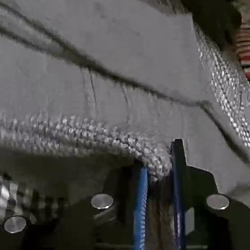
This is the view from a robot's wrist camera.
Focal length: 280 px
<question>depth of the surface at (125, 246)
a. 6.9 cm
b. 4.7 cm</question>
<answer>a</answer>
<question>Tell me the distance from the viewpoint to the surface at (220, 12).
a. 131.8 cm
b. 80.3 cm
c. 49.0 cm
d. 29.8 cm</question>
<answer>b</answer>
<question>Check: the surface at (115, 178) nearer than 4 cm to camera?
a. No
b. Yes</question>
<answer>a</answer>
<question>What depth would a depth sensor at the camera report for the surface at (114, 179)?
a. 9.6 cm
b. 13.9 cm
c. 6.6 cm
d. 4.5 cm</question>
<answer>a</answer>
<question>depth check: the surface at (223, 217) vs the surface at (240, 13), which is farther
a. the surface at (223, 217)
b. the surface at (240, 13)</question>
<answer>b</answer>
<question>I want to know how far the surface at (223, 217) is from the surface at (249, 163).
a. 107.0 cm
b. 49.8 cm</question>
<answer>b</answer>
